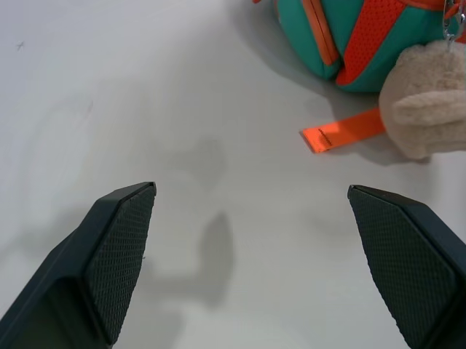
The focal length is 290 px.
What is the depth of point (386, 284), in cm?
8.0
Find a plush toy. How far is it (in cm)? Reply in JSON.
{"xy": [427, 98], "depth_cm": 17.0}
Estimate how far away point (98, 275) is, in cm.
6.2
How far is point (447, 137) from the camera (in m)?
0.178
